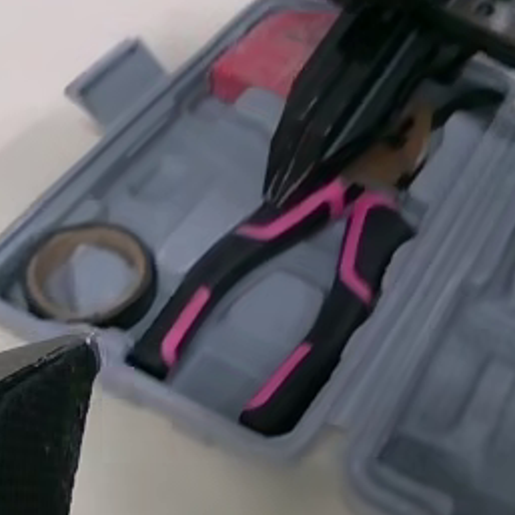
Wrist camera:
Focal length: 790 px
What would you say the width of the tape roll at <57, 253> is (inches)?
1.6
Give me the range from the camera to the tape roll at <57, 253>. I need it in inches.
10.2
